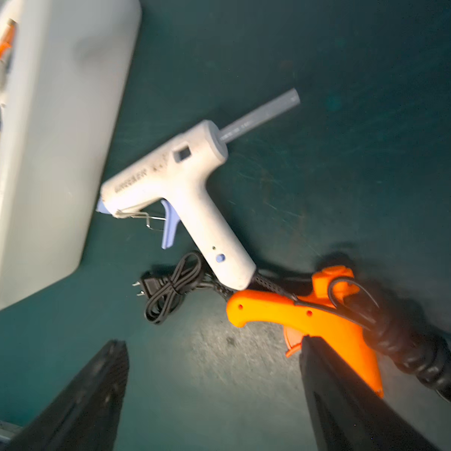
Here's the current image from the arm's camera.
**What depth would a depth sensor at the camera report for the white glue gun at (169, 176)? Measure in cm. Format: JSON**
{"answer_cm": 23.8}

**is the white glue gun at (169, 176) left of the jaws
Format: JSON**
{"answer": true}

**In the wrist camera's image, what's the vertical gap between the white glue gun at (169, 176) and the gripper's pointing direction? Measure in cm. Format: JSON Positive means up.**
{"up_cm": 1.1}

